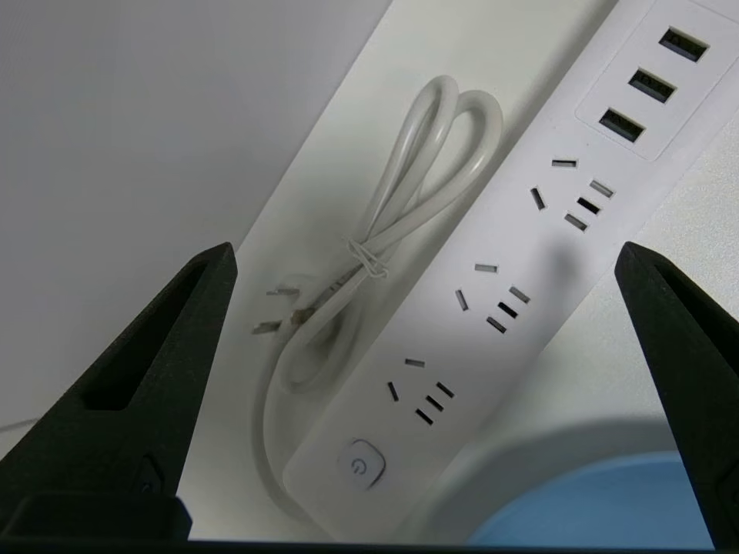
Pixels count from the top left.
<question>How far off is the spot at pixel column 486, row 26 from whoever took this picture? Roughly is fine.</question>
<answer>approximately 8 in</answer>
<question>Measure the straight-line distance from the spot at pixel column 208, row 88 to the power strip near column 515, row 261. Roughly is fine.</question>
<answer>approximately 5 in</answer>
<question>Which is the closer of the two, the power strip near column 515, row 261 or the spot at pixel column 457, row 498?</question>
<answer>the power strip near column 515, row 261</answer>
<question>Is the spot at pixel column 604, row 352 or the spot at pixel column 41, row 455 the nearer one?</question>
<answer>the spot at pixel column 41, row 455</answer>
<question>Please compute the straight-line distance between the spot at pixel column 604, row 352 and the spot at pixel column 537, row 89. Roughly is fine.</question>
<answer>approximately 4 in</answer>
<question>What is the depth value of the spot at pixel column 537, row 89? Roughly is fine.</question>
<answer>approximately 8 in</answer>
